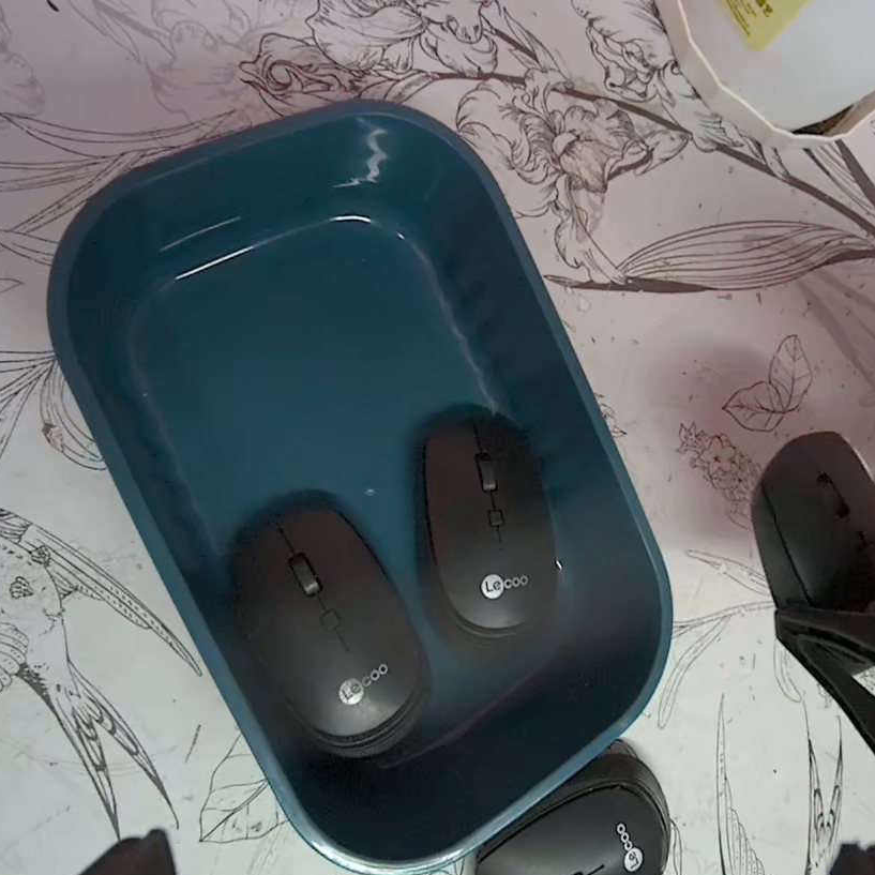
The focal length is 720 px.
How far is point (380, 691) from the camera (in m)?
0.28
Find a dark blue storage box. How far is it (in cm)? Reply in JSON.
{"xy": [296, 285], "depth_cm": 31.1}
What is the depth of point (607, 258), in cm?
37.1
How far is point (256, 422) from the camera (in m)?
0.30
